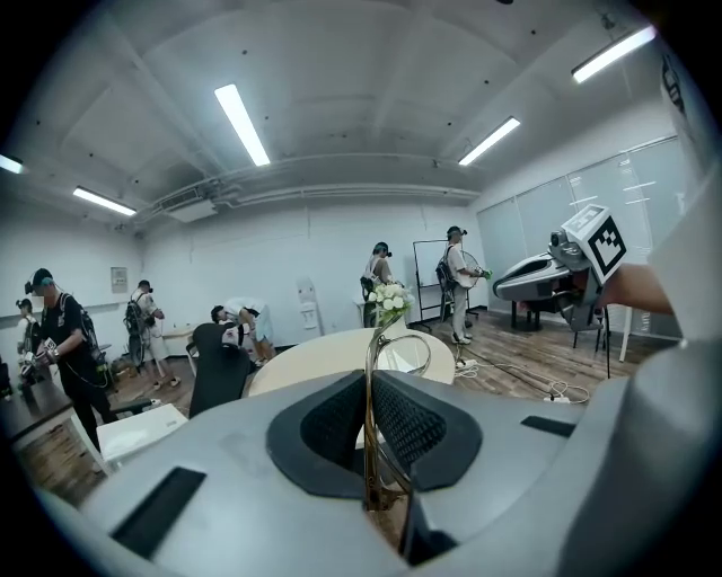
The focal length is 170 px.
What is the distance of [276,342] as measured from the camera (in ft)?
9.325

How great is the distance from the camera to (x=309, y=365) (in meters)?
0.791

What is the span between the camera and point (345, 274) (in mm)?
3110

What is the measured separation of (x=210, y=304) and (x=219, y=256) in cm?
92.7

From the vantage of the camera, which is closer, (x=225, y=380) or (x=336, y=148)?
(x=225, y=380)

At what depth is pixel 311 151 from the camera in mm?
2573

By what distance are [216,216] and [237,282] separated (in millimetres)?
1424

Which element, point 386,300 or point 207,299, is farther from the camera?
point 207,299

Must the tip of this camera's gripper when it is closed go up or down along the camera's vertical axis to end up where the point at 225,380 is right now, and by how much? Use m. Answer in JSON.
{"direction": "down", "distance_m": 0.377}

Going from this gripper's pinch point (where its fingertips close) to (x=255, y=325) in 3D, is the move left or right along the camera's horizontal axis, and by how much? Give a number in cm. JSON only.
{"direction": "left", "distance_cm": 154.8}

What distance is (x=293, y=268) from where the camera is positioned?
9.595 feet

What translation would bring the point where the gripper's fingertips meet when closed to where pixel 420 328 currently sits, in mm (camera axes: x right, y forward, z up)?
(1092, 2999, -735)

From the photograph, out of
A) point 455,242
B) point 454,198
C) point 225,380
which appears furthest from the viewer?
point 454,198

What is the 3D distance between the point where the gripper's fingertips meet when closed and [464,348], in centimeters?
248.3

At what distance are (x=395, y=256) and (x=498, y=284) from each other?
319.9 centimetres

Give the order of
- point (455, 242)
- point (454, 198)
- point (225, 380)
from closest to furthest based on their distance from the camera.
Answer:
point (225, 380) → point (455, 242) → point (454, 198)

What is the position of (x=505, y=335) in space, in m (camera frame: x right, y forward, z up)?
(2.140, 2.052, -0.718)

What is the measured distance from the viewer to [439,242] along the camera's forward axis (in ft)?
10.369

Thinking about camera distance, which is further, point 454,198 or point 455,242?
point 454,198

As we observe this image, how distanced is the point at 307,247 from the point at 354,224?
39.18 inches

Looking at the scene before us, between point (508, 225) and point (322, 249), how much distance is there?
370.2cm

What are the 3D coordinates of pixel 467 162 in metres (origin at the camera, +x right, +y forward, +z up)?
(1.673, 2.097, 1.992)

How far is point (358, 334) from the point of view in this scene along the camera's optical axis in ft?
3.949

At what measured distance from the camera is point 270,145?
2.126 metres

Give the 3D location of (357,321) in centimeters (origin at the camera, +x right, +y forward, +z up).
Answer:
(-10.4, 315.1, -64.7)

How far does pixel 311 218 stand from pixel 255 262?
4.333 feet

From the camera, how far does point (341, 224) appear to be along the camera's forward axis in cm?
310.8
